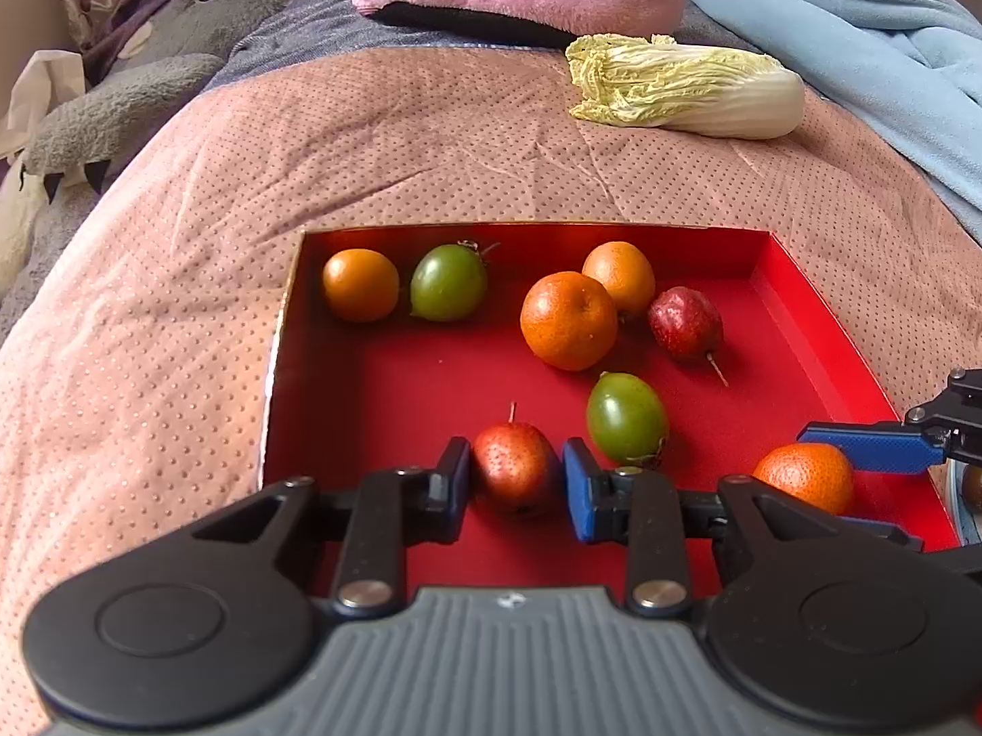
Picture-wise, is the red tray at pixel (819, 315) up or down from the napa cabbage at pixel (689, 88)?
Down
The napa cabbage at pixel (689, 88) is where the speckled red fruit at pixel (514, 467) has to end up. Which way does it move, left or right?
Right
Left or right: which way does the orange fruit at pixel (361, 284) travel to reach the speckled red fruit at pixel (514, 467) in this shot?
Right
The orange fruit at pixel (361, 284) doesn't move, so does the napa cabbage at pixel (689, 88) have to travel farther from the camera or closer to the camera to get to it?
Closer
For the red tray at pixel (819, 315), the stationary target, which direction must the orange fruit at pixel (361, 284) be moved horizontally in the image?
Right
For grasp planning: is the width of the speckled red fruit at pixel (514, 467) more than 1 cm?
Yes
What is the depth of the napa cabbage at pixel (689, 88) relative to the speckled red fruit at pixel (514, 467), as seen from the camera: farther or closer?
Farther
quick depth q: does the napa cabbage at pixel (689, 88) need to go farther from the cam or closer to the cam to get to the red tray at pixel (819, 315)?
Closer
